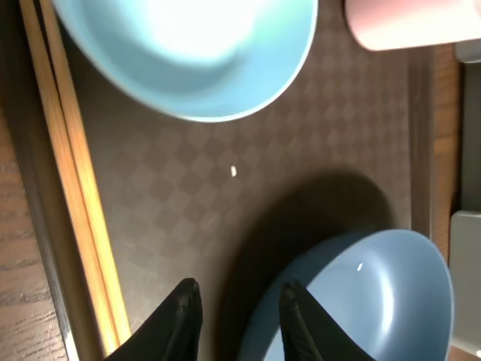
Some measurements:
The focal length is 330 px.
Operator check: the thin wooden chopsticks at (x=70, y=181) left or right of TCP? Left
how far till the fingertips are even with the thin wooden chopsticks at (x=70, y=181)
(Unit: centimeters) 7 cm
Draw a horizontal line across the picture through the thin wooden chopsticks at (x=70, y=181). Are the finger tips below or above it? Below
